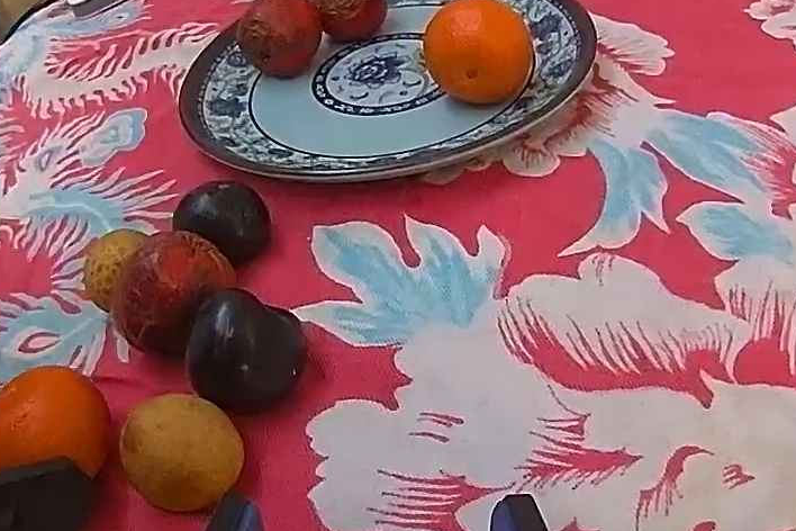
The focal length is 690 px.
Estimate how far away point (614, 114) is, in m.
0.205
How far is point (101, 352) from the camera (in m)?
0.184
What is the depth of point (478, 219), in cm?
18.7
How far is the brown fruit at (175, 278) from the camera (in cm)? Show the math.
Real span ≈ 3.1 cm
Edge pixels: (129, 341), (204, 240)
Span in pixels = √((204 - 129)² + (341 - 240)²) = 126 px
Depth = focal length × real span / span in pixels = 690 × 3.1 / 126 = 17.0 cm
